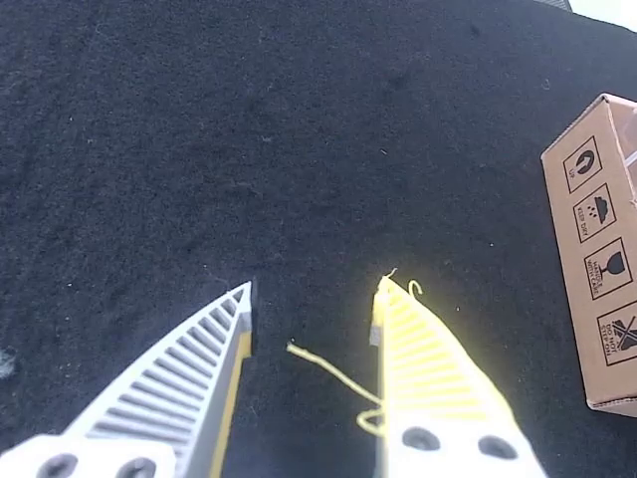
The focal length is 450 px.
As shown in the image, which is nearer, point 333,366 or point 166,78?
point 333,366

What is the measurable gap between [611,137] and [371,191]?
121 mm

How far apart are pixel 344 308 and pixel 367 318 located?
11 mm

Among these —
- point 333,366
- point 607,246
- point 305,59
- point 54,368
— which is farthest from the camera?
point 305,59

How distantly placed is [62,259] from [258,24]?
0.190 meters

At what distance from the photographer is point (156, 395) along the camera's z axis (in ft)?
0.296

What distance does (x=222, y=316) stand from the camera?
4.69 inches

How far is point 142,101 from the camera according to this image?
0.781ft

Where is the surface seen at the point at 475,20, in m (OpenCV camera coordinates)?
(0.127, -0.161, 0.344)

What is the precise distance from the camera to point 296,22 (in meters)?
0.299

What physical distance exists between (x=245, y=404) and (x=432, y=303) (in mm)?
98

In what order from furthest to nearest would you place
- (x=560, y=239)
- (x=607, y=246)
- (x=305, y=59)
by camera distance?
1. (x=305, y=59)
2. (x=560, y=239)
3. (x=607, y=246)

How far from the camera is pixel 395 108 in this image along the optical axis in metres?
0.277

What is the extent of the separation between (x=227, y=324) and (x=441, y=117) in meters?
0.218

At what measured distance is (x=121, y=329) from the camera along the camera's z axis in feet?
0.584

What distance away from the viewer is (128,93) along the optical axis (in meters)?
0.239

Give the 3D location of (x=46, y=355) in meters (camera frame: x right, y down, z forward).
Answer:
(-0.096, 0.045, 0.167)

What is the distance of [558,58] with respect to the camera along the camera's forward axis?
343mm

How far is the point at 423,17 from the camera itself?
333 millimetres

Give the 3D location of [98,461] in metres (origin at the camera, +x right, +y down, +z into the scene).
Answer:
(-0.032, 0.035, 0.070)

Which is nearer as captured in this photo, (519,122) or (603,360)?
(603,360)

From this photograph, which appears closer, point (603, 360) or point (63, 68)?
point (603, 360)

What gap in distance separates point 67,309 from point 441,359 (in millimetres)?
144
